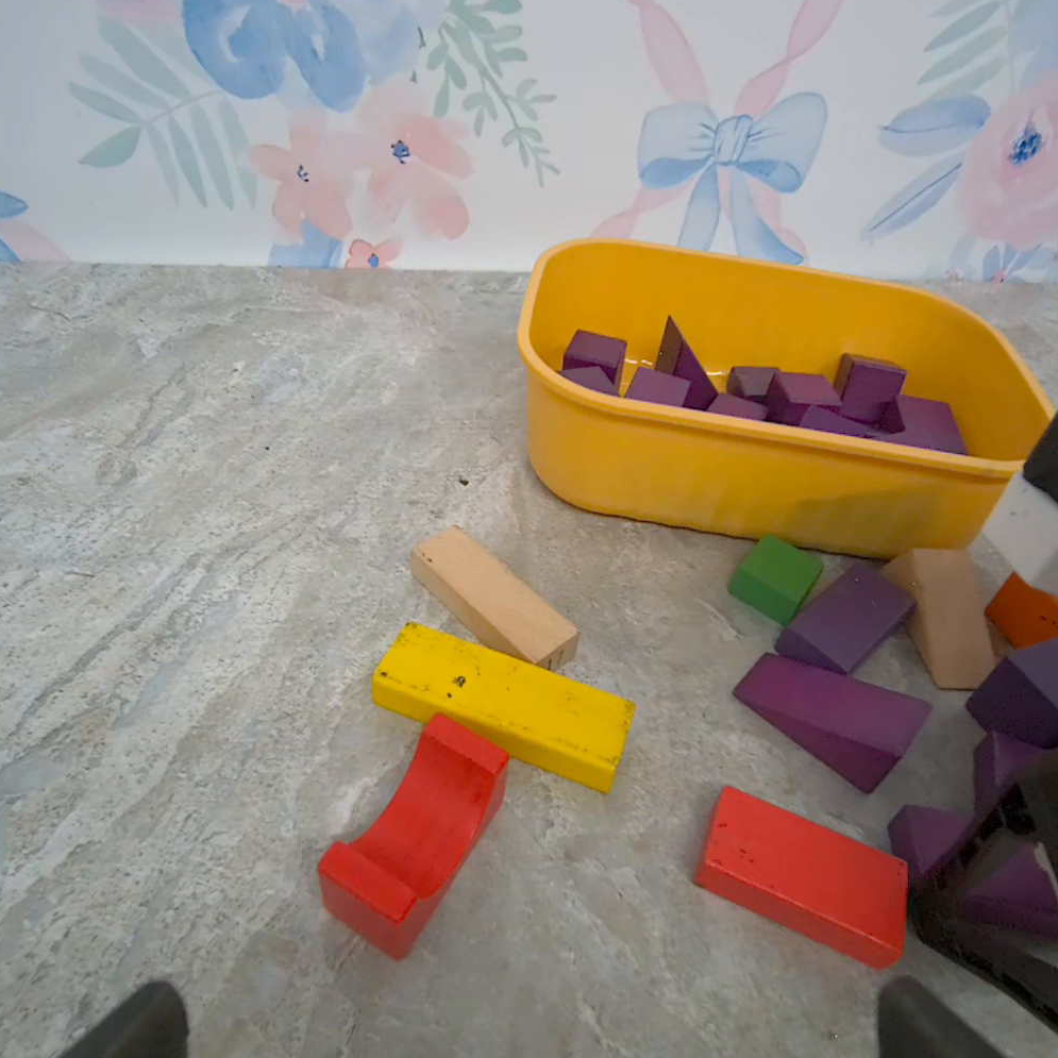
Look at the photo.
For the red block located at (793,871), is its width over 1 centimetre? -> yes
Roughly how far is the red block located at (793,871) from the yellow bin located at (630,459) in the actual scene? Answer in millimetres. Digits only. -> 166
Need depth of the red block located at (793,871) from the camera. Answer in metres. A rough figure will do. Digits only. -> 0.22
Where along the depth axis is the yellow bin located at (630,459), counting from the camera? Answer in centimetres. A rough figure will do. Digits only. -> 31
